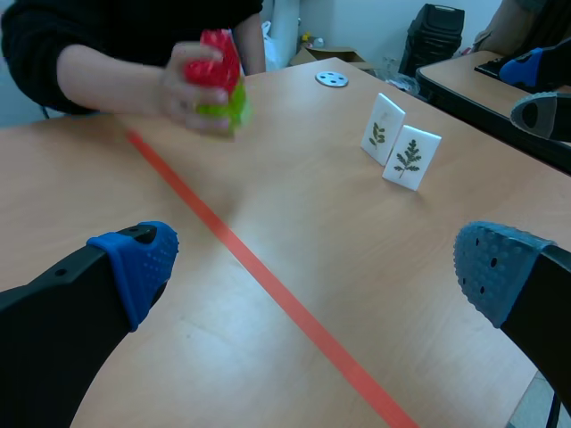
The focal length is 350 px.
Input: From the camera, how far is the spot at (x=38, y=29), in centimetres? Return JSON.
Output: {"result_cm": 46.3}
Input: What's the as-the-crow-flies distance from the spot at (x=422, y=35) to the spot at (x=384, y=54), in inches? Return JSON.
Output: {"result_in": 12.9}
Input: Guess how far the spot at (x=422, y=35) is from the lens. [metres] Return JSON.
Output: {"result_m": 1.894}
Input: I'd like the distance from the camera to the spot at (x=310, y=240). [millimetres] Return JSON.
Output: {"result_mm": 437}
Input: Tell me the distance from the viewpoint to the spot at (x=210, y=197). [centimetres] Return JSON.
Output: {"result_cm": 46.8}
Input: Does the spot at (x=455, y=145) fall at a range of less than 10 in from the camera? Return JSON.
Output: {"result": false}
